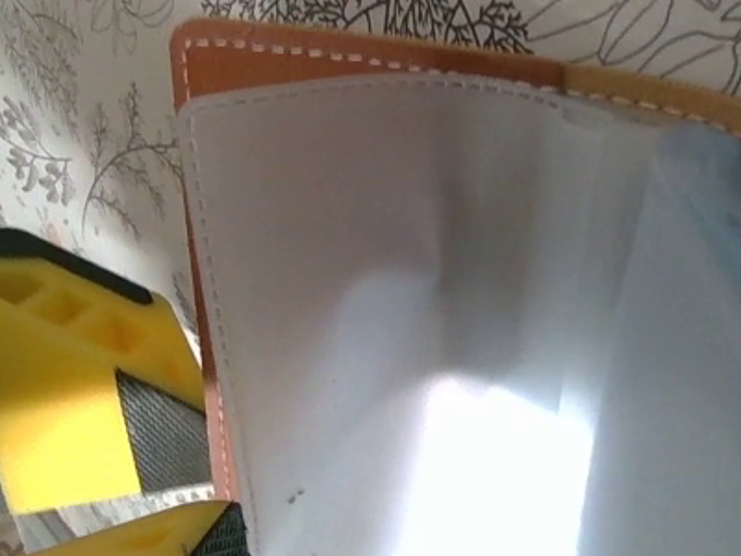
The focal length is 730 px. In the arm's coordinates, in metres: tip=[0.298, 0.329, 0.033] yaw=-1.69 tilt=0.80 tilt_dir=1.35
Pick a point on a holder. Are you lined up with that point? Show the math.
Holder: pixel (417, 366)
Spot straight below the gripper: (540, 477)
Offset right in the picture ≈ -0.018 m
Offset up in the picture ≈ 0.014 m
Picture right, in the arm's axes = (cos(yaw), sin(yaw)) = (cos(-1.69), sin(-1.69)) = (-0.119, -0.993)
Picture up, in the arm's axes = (-sin(yaw), cos(yaw)) = (0.993, -0.119)
Move = offset right × picture right + offset up × picture up = -0.018 × (-0.119, -0.993) + 0.014 × (0.993, -0.119) = (0.016, 0.016) m
Target = tip + move = (0.298, 0.329) + (0.016, 0.016) = (0.314, 0.345) m
Length of the move = √(0.016² + 0.016²) = 0.023 m
Lined up (within 0.02 m)? 0.023 ≥ 0.02, so no
